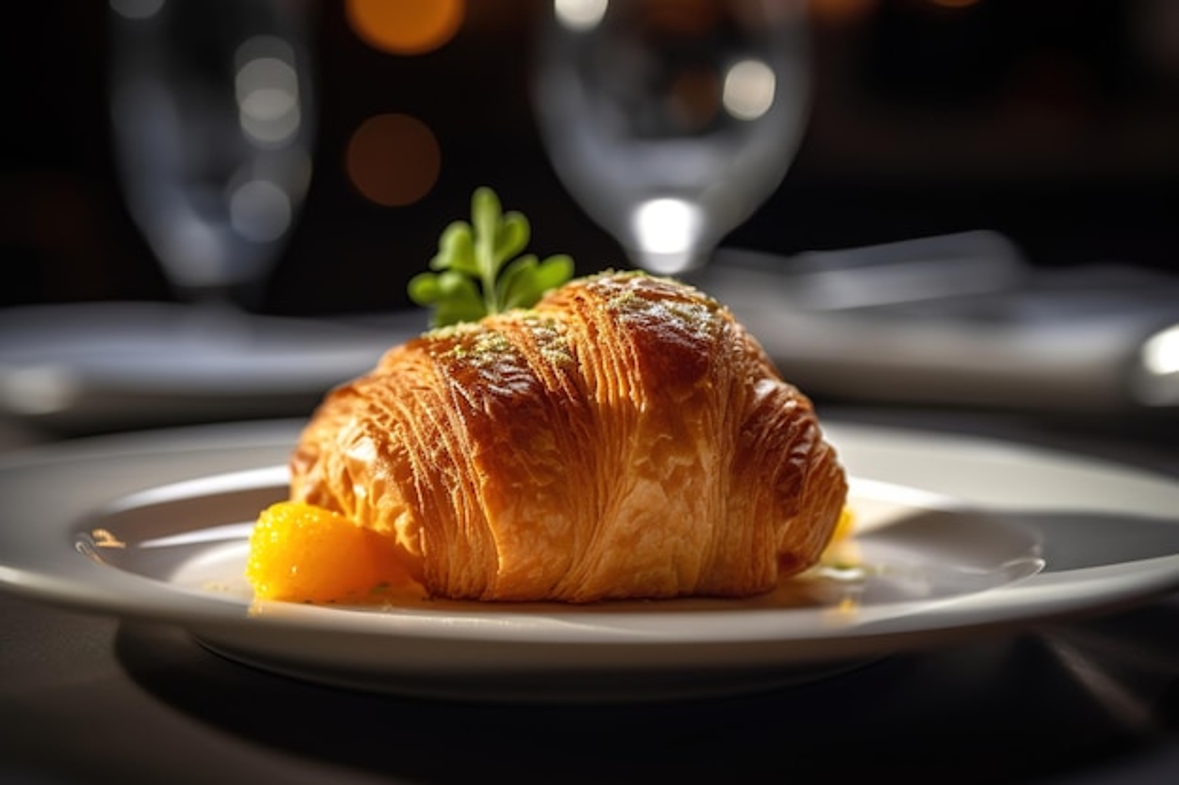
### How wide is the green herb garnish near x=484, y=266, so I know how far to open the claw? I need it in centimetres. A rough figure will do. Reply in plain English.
Something like 4 cm.

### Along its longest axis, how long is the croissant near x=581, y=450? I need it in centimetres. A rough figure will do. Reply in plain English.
Best guess, 11 cm.

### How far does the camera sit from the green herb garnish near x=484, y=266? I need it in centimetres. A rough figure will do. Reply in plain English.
Approximately 58 cm.

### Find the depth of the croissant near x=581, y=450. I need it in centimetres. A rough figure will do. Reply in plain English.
Around 51 cm.

